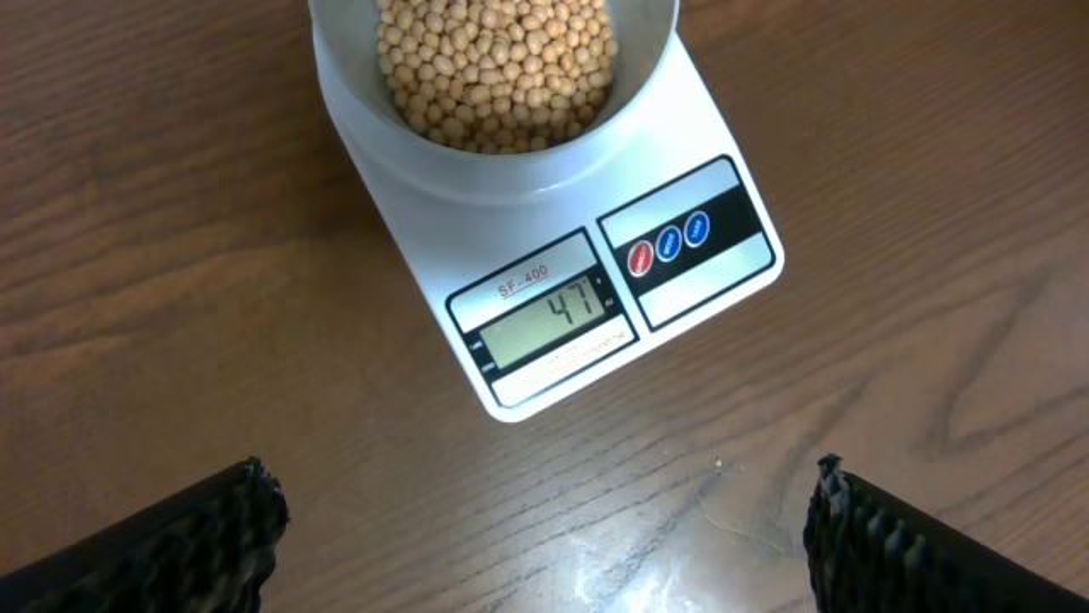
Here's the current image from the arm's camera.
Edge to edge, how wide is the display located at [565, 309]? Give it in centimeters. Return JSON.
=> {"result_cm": 1.8}
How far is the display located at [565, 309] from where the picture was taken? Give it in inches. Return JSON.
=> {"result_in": 9.4}
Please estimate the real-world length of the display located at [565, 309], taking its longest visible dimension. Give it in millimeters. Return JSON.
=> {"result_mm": 51}
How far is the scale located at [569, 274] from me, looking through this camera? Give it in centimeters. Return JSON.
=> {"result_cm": 23.7}
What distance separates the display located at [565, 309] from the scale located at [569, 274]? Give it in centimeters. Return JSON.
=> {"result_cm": 1.5}
